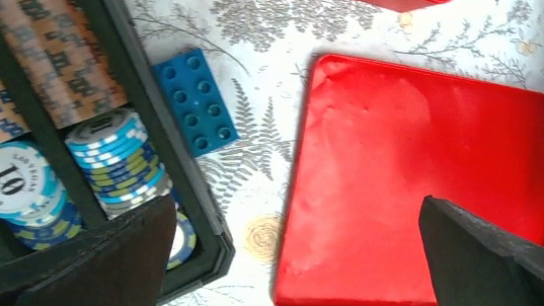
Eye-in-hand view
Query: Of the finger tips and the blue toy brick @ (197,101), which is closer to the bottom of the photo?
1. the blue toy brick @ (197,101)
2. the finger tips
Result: 2
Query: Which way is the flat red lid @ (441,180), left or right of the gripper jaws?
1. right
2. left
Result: 1
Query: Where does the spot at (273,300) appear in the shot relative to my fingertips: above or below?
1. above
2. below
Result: 2
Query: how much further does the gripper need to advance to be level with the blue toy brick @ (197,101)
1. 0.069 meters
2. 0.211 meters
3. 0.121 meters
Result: 3
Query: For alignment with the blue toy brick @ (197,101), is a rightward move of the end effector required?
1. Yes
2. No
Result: 2
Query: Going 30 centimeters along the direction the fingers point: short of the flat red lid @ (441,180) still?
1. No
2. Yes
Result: 1
